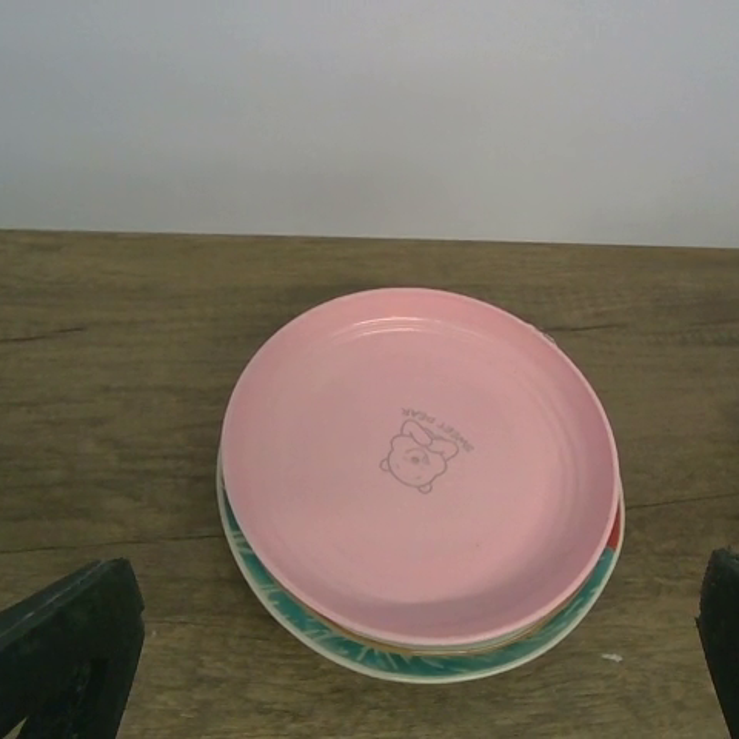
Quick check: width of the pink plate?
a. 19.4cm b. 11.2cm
a
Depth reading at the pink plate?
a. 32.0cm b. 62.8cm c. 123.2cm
a
